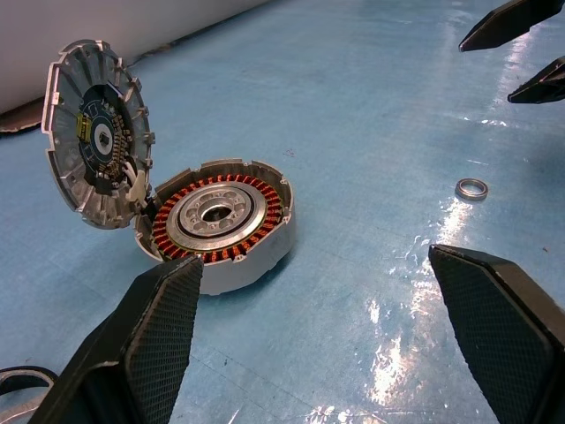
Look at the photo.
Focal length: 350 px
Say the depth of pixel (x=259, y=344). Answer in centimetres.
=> 16.5 cm
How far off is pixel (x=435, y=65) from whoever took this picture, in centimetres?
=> 36.2 cm
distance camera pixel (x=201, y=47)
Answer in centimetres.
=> 44.7 cm
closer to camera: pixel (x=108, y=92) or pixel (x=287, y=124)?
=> Pixel (x=108, y=92)
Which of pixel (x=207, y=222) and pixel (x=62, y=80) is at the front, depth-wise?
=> Pixel (x=62, y=80)
